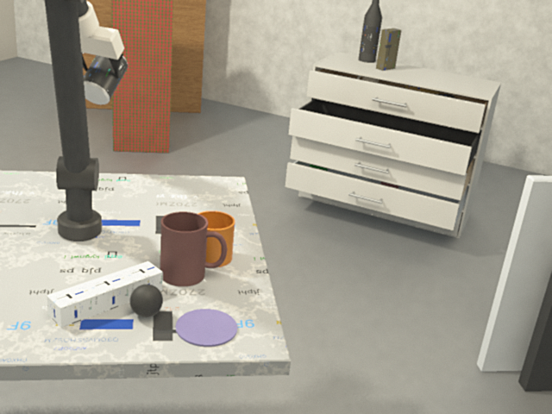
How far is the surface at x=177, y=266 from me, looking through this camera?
1189 mm

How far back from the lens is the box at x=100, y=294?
1099 mm

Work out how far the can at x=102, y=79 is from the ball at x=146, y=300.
640 mm

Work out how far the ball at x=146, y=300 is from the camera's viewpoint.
1087 mm

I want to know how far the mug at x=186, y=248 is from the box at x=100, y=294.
162 mm

